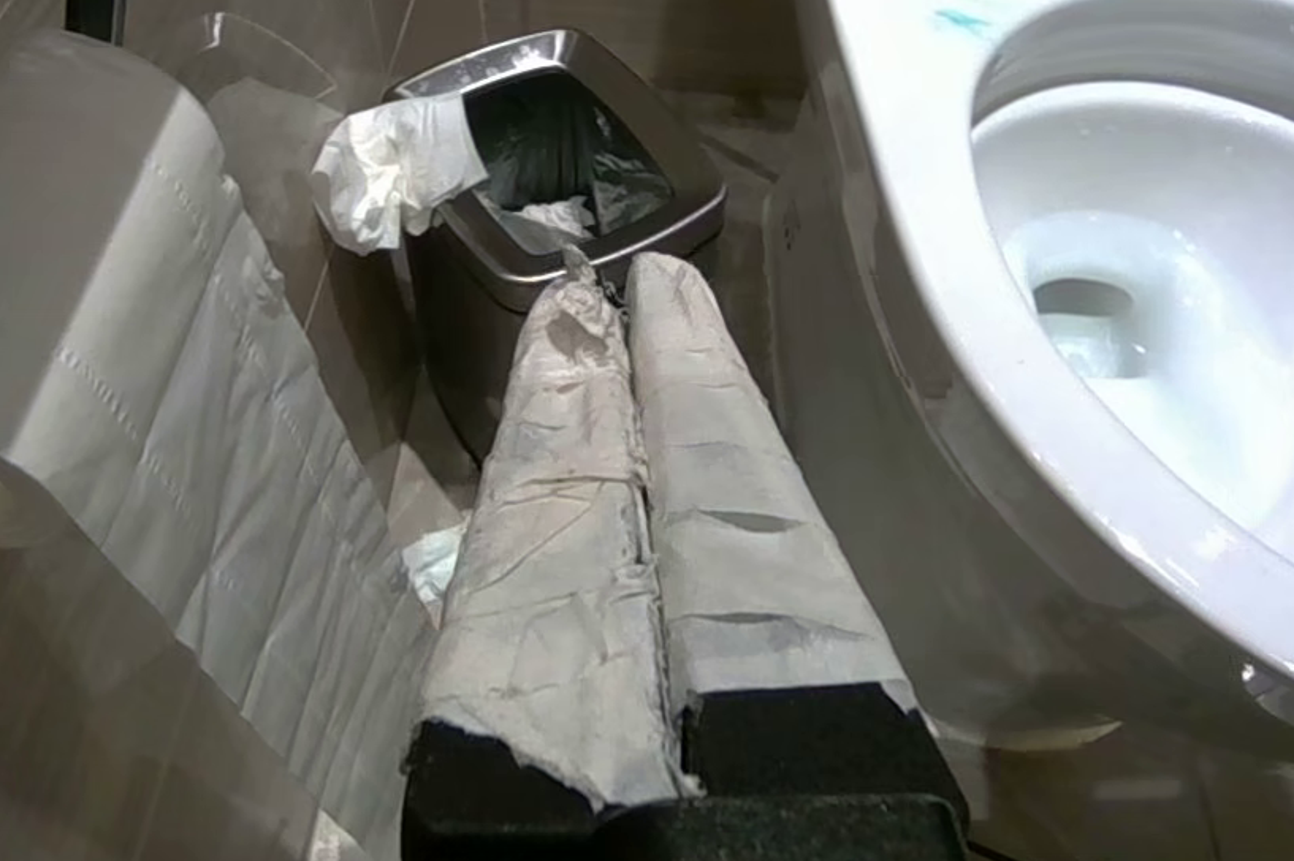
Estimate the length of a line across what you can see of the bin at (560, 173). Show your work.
True span ≈ 22.2 cm
Edges: (414, 292), (658, 94)
Apparent span = √((658 − 414)² + (292 − 94)²) = 314 px
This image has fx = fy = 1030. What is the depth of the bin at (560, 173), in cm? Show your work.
Distance from the camera = focal length × true span / apparent span = 1030 × 22.2 / 314 = 72.8 cm
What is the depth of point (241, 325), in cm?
28.6
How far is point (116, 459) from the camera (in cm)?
22.1
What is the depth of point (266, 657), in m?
0.331
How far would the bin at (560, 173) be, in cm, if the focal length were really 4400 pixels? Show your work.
Distance from the camera = focal length × true span / apparent span = 4400 × 22.2 / 314 = 311.1 cm
